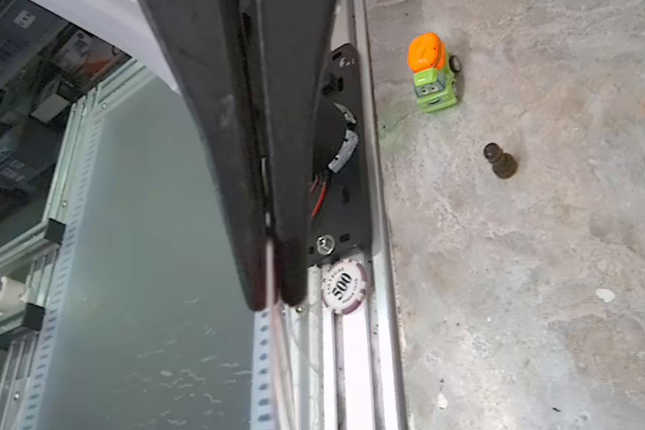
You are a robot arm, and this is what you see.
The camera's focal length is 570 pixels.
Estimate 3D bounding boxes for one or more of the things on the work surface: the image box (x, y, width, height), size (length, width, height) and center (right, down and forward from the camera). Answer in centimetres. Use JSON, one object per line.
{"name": "green orange toy car", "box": [409, 32, 51, 81], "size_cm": [4.7, 2.4, 3.4], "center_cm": [8.9, -10.2, 44.0]}

